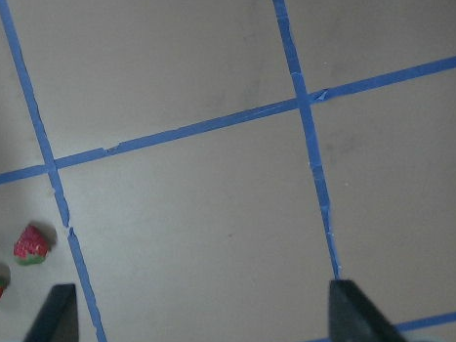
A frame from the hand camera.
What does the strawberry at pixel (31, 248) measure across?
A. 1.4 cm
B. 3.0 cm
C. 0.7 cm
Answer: B
